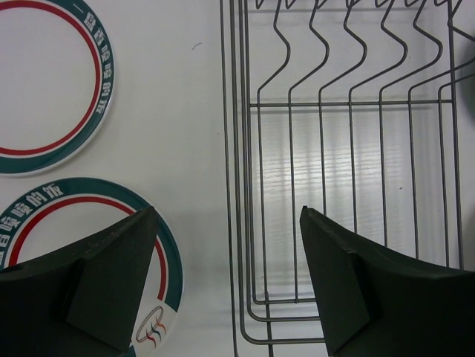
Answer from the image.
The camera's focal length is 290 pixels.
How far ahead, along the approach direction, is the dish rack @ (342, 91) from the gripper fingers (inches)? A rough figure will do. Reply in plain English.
The approach-axis offset between the TCP and the dish rack @ (342, 91) is 7 inches.
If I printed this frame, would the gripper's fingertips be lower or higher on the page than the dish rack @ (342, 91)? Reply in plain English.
The gripper's fingertips are lower in the frame.
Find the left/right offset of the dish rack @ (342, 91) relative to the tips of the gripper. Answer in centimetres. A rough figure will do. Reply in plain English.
The left-right offset of the dish rack @ (342, 91) with respect to the end effector is 12 centimetres to the right.
